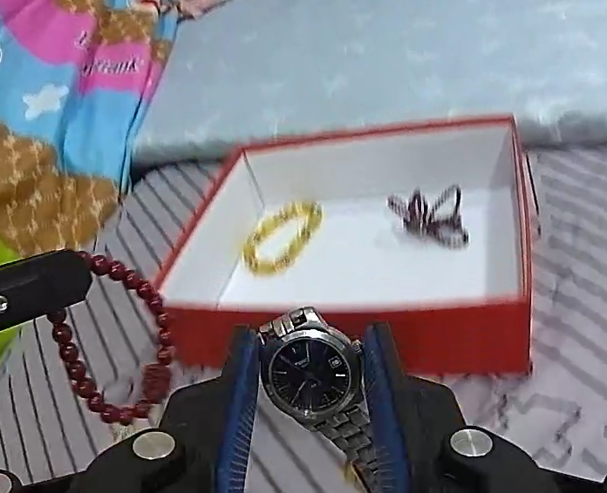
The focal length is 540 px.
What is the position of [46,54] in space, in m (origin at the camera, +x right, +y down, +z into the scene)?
(-0.358, -0.261, 0.656)

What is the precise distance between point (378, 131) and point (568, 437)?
26.1cm

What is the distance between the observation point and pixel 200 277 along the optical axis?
387 mm

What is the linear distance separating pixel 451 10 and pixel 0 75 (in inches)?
23.05

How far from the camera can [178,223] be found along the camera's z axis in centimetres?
50.5

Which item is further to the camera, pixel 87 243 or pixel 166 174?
pixel 166 174

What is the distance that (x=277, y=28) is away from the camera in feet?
2.478

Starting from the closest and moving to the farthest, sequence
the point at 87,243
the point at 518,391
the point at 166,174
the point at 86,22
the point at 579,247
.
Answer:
the point at 518,391
the point at 579,247
the point at 87,243
the point at 166,174
the point at 86,22

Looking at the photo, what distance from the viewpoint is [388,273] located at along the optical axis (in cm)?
37.7

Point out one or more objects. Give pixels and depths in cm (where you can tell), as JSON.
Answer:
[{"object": "silver wristwatch", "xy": [310, 378], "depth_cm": 12.5}, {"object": "dark bracelet", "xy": [427, 217]}, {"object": "yellow bead bracelet", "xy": [281, 236]}]

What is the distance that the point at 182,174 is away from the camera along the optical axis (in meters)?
0.575

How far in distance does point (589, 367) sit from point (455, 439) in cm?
23.8

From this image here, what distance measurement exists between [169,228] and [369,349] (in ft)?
1.366

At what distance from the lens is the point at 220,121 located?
1.860 ft

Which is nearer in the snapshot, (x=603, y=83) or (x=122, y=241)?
(x=603, y=83)

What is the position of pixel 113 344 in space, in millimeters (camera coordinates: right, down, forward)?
(-149, 78, 403)

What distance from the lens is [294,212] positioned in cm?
45.7

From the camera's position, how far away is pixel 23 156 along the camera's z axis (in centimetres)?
55.3
